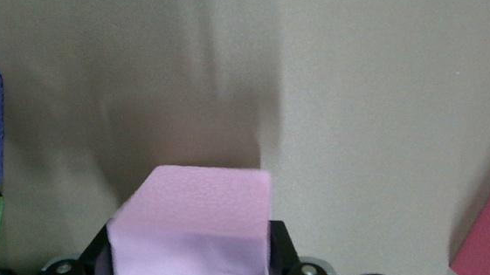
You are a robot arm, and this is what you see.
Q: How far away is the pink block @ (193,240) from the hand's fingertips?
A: about 46 mm
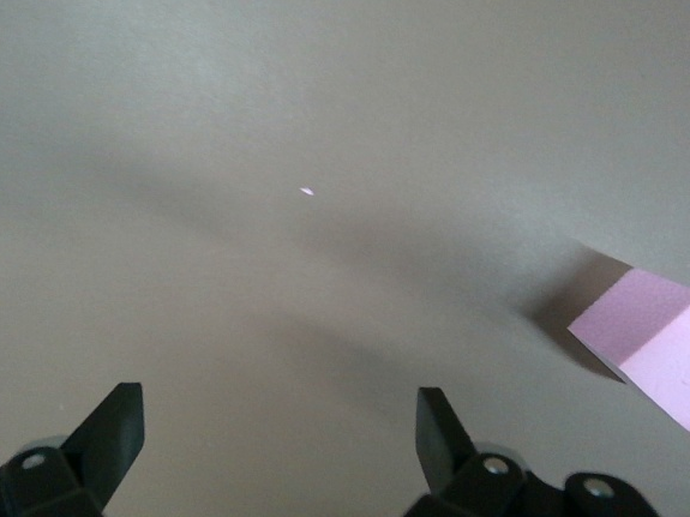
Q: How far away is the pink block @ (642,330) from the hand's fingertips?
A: about 227 mm
